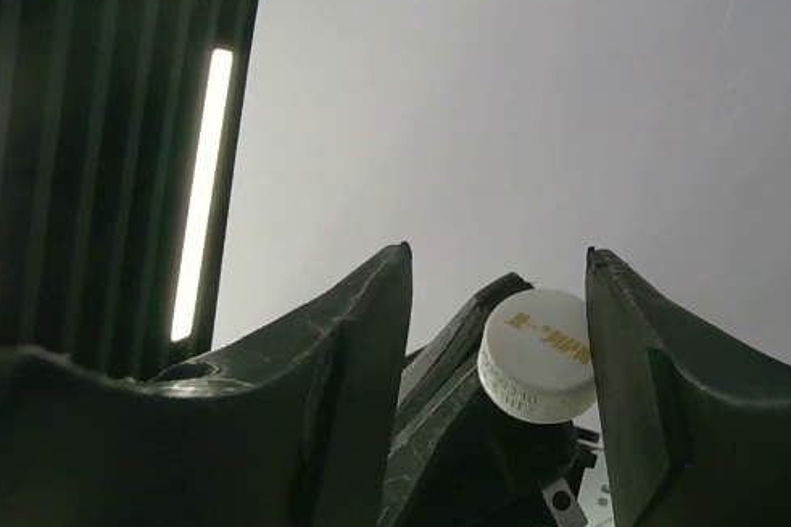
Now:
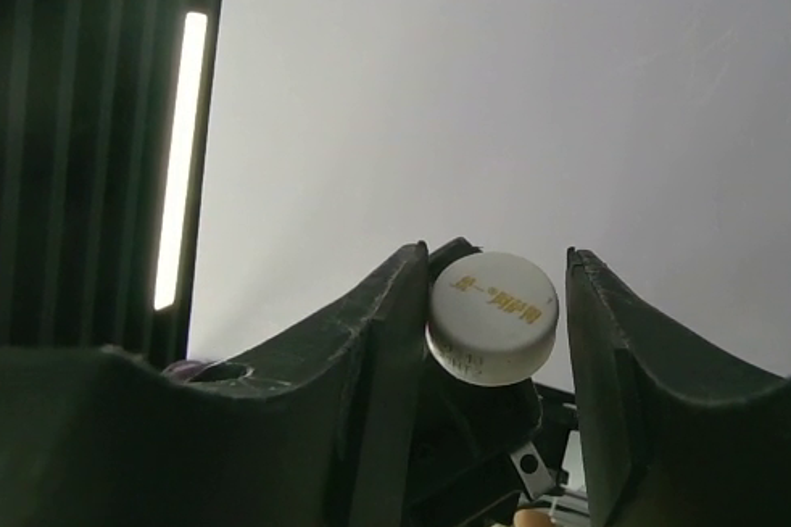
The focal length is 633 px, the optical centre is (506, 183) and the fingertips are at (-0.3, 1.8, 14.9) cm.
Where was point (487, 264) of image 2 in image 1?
[540, 301]
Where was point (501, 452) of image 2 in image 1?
[534, 487]
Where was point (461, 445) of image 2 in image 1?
[497, 480]
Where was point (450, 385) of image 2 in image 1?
[496, 420]
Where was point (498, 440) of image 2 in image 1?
[532, 476]
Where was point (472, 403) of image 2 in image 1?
[510, 437]
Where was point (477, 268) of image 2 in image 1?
[531, 304]
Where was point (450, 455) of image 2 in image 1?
[484, 488]
